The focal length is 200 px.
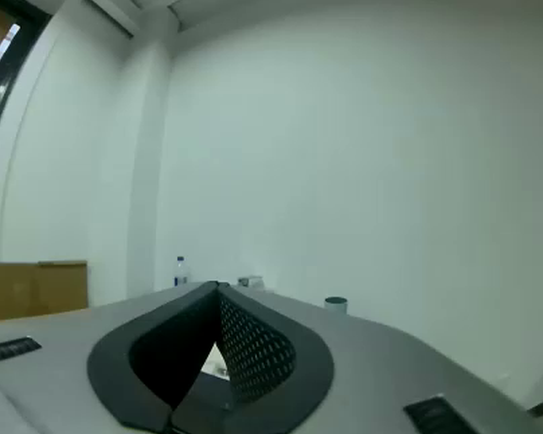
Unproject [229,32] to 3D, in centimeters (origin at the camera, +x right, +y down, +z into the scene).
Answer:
(-24.6, -136.9, 112.4)

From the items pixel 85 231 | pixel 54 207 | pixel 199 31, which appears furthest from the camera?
pixel 199 31

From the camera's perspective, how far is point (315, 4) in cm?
99.7

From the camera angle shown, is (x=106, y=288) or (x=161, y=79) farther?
(x=161, y=79)

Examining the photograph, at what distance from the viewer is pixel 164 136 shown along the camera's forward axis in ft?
3.844

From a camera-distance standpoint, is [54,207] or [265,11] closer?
[54,207]

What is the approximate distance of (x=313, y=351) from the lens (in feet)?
0.191

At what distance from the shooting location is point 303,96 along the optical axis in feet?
3.257

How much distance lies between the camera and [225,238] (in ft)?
3.427

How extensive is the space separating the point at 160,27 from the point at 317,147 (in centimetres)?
160.7

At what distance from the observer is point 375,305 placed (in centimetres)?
88.6

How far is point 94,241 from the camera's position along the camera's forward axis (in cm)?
101.2

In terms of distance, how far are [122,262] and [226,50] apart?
1.562m

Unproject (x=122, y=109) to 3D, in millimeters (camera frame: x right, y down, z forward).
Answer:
(-1013, -733, 1031)

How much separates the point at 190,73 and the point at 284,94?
2.529 ft

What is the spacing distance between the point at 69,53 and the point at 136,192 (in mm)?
1186

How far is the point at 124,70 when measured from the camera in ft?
3.551

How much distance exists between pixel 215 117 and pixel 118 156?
67.9 centimetres

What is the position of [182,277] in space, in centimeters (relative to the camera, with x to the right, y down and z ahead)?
(-44.7, 32.9, 98.7)

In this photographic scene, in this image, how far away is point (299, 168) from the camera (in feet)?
3.225

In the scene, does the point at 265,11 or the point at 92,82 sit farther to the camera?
the point at 265,11

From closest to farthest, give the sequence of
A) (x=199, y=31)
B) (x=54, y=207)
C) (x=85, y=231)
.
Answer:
1. (x=54, y=207)
2. (x=85, y=231)
3. (x=199, y=31)

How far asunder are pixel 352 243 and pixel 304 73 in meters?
0.931
